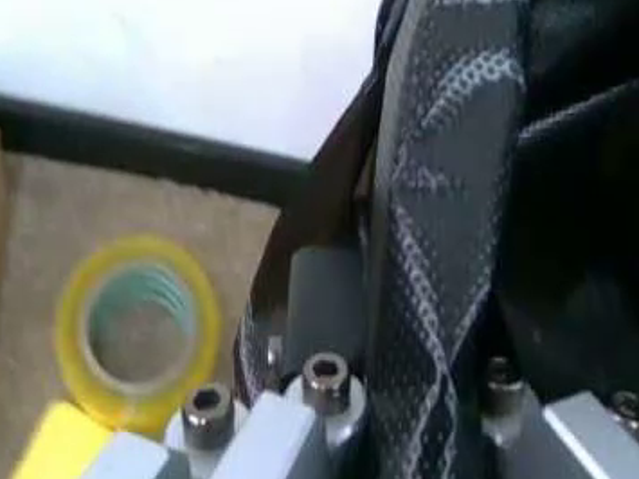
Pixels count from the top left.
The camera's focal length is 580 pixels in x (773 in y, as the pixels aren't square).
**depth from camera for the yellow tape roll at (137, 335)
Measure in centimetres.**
46.9

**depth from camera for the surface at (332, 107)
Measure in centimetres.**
50.5

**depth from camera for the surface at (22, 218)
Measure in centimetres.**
49.0

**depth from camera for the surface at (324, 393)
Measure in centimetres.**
9.3

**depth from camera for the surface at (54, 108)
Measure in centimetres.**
49.9

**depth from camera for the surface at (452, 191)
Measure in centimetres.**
9.5

